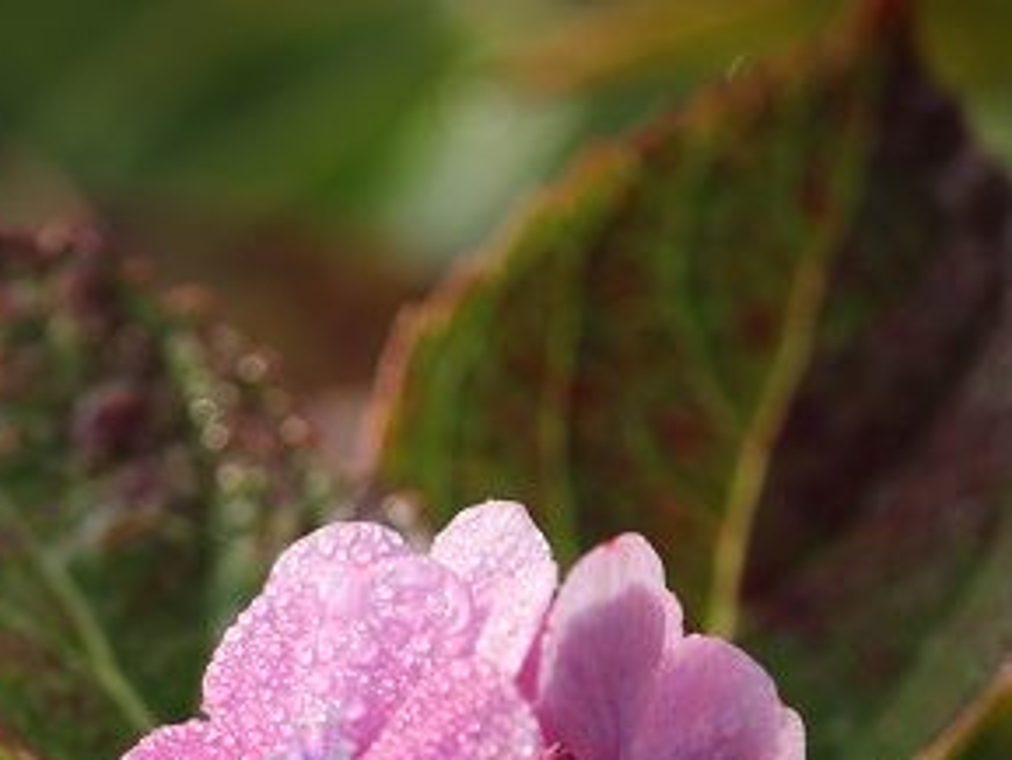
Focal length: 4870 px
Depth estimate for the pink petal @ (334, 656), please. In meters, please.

0.359 m

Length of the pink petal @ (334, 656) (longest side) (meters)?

0.021 m

